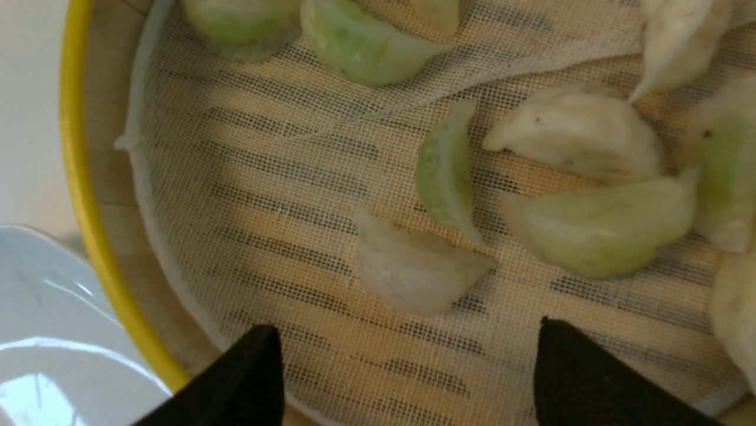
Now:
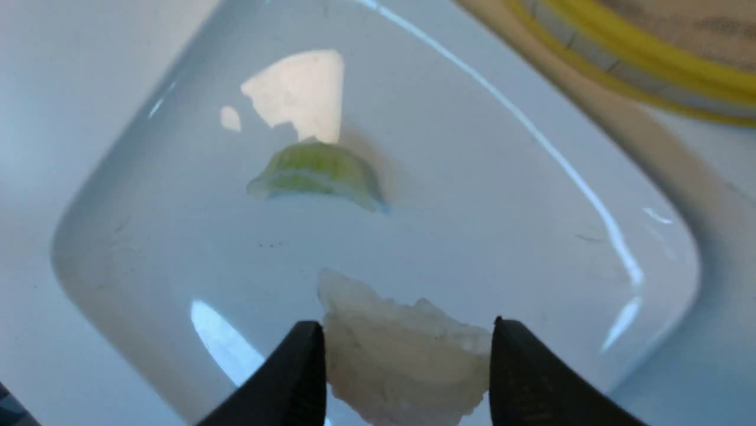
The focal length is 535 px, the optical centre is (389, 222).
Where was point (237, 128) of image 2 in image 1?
out of view
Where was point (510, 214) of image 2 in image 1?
out of view
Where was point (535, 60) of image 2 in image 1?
hidden
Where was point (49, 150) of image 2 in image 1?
out of view
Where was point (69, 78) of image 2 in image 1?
out of view
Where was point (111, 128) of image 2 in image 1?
out of view
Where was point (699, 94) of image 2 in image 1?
out of view
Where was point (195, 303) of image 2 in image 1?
out of view
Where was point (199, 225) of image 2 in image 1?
out of view
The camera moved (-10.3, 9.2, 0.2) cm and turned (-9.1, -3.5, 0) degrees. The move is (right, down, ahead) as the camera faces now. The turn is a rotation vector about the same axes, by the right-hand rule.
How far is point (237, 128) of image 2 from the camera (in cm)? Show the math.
Same point in image 1: out of view, so can't triangulate
Estimated depth: about 26.2 cm
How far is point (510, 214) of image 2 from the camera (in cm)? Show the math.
Same point in image 1: out of view, so can't triangulate
Estimated depth: about 23.9 cm
